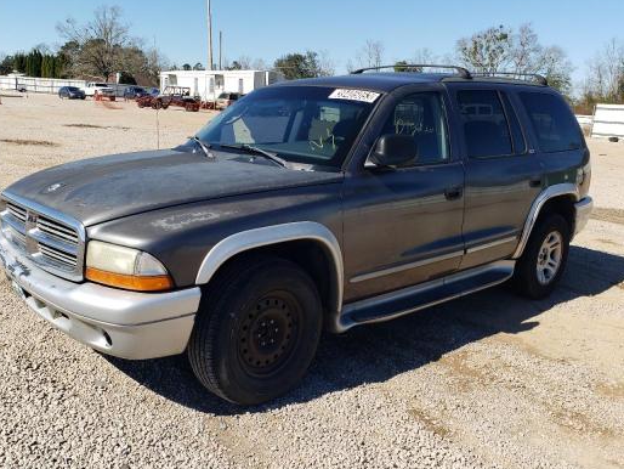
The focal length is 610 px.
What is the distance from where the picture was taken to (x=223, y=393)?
332cm

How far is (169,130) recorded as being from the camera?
82.4 ft

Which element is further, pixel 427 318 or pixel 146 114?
pixel 146 114

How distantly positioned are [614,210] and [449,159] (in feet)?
24.2

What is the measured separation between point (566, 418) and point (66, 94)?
59.8 metres

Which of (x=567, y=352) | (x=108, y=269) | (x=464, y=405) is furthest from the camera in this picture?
(x=567, y=352)

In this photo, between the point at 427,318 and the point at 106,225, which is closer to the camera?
the point at 106,225

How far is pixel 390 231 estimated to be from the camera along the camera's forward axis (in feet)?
12.9

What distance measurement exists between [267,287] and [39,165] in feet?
34.4

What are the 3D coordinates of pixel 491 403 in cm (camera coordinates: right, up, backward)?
(107, -102, -370)

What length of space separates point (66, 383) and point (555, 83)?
54.0m

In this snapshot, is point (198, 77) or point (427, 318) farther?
point (198, 77)

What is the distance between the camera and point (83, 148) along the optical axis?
15.8m

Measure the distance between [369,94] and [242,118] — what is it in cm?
106

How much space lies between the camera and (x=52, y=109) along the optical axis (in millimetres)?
35272

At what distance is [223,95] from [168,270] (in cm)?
5597

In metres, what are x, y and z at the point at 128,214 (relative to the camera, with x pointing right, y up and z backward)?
(-0.92, 0.10, -3.06)

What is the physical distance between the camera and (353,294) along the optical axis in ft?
12.7

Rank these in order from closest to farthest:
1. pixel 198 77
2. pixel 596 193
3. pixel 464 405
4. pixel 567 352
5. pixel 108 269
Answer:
pixel 108 269 < pixel 464 405 < pixel 567 352 < pixel 596 193 < pixel 198 77

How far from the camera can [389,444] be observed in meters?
3.21

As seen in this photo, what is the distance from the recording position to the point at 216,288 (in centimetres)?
317

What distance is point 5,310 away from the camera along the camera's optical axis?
459 cm

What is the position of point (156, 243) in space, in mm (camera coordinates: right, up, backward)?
(-742, -43, -2905)
